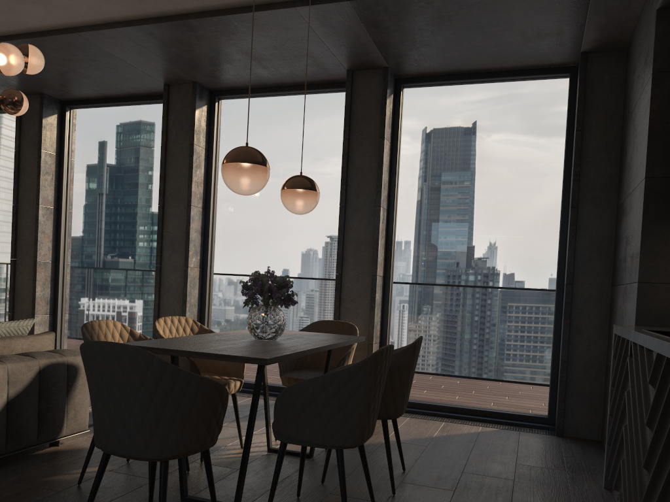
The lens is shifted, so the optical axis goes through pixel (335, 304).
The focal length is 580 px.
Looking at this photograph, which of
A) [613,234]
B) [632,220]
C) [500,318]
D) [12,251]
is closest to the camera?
[632,220]

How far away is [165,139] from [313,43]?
1948 mm

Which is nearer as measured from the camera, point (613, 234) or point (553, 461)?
point (553, 461)

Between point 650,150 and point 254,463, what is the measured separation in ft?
9.61

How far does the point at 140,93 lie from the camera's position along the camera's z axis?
6.06 metres

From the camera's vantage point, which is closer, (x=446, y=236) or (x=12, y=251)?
(x=446, y=236)

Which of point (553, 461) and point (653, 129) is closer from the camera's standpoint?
point (653, 129)

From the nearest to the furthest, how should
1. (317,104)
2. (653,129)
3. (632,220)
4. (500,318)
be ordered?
(653,129)
(632,220)
(500,318)
(317,104)

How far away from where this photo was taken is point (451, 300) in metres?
5.12

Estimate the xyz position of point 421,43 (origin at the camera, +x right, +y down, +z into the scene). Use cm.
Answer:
(67, -202, 448)

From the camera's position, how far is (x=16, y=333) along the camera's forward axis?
139 inches

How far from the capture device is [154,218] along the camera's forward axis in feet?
20.1

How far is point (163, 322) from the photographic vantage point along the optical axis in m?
3.68

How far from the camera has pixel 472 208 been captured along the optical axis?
5.05 meters

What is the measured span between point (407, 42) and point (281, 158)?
5.61 feet

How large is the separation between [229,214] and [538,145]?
9.74ft

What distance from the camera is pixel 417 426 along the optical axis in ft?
15.2

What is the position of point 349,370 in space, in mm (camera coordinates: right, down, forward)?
(59, 279, 2407)

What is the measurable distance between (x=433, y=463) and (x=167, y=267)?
3.41 m

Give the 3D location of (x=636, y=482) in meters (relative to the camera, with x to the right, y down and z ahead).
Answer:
(1.29, 0.77, 2.48)

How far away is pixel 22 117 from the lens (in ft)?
20.9

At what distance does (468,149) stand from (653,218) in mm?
2071

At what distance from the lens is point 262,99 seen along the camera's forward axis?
5.71 metres
